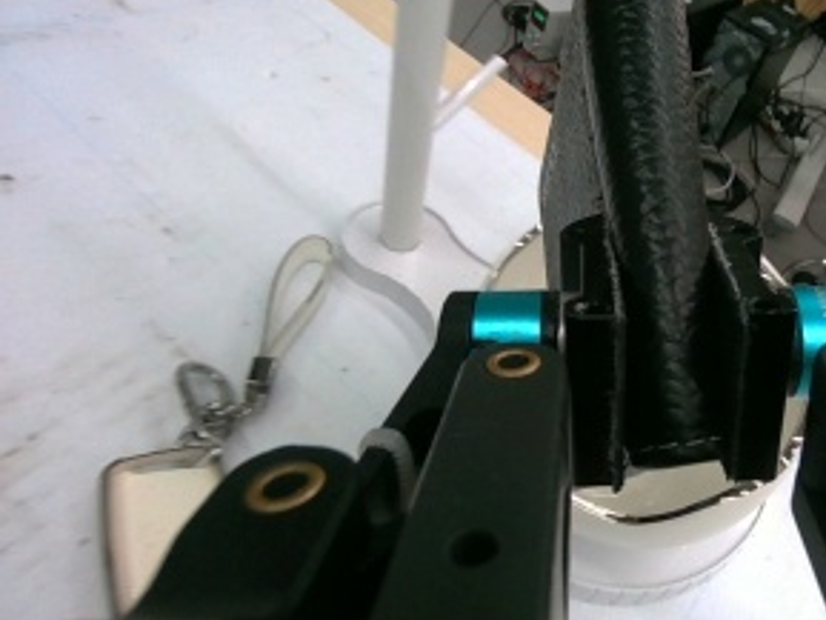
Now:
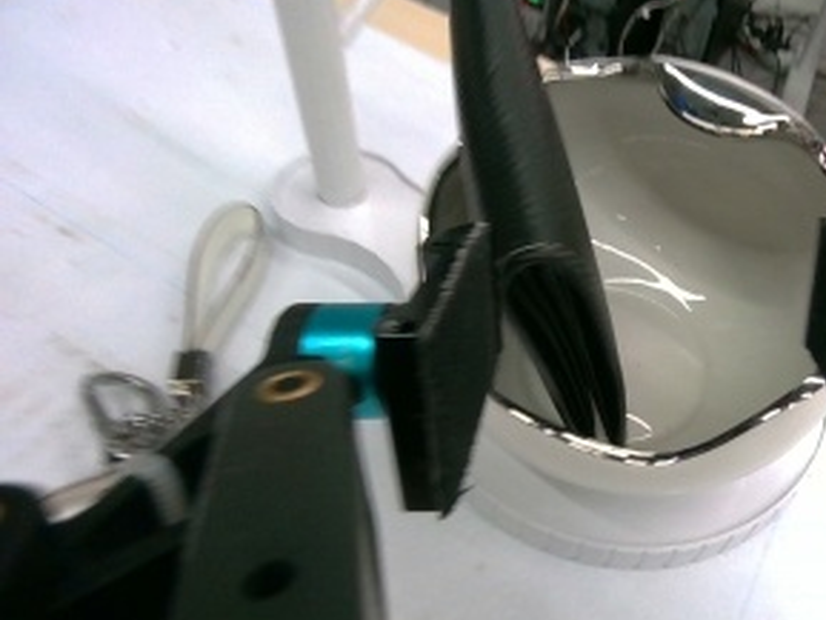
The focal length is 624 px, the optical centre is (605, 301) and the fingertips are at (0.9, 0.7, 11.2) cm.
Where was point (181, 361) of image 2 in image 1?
[254, 363]
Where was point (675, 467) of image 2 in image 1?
[639, 527]
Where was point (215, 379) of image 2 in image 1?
[278, 383]
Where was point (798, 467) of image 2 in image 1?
[732, 542]
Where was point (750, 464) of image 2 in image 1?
[697, 534]
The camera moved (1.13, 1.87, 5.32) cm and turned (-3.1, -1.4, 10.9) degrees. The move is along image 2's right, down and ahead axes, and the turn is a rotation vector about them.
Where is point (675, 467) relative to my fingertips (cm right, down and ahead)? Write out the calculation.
In image 1: (639, 527)
Lens distortion: small, but the point shifts too little to triangulate reliably
Depth ~ 15.4 cm
Right of the camera = (x - centre x) * depth / focal length = (675 - 605) * 15.4 / 624 = 1.7 cm
Down from the camera = (y - centre y) * depth / focal length = (467 - 301) * 15.4 / 624 = 4.1 cm
From the fingertips = (right, down, depth) - fingertips = (1.7, 4.1, 15.4) - (0.9, 0.7, 11.2) = (0.8, 3.4, 4.2) cm
Between the fingers? no
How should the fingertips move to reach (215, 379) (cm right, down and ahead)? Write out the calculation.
In image 1: (278, 383)
Lens distortion: small
With the camera's turn undone = (278, 383) rotated by (3.1, 1.4, -10.9) degrees = (317, 406)
Disparity in x = 317 - 215 = 102 px
Pixels from centre = 317 - 605 = -288 px
Depth = (focal length * move right - pixels from centre * move ahead) / disparity = (624 * 1.13 - (-288) * 5.32) / 102 = (705.12 - (-1532.16)) / 102 = 2237.28 / 102 = 21.9 cm
Right of the camera ~ -13.8 cm
Down from the camera ~ 2.8 cm
From the fingertips = (right, down, depth) - fingertips = (-13.8, 2.8, 21.9) - (0.9, 0.7, 11.2) = (-14.7, 2.1, 10.7) cm
Between the fingers? no
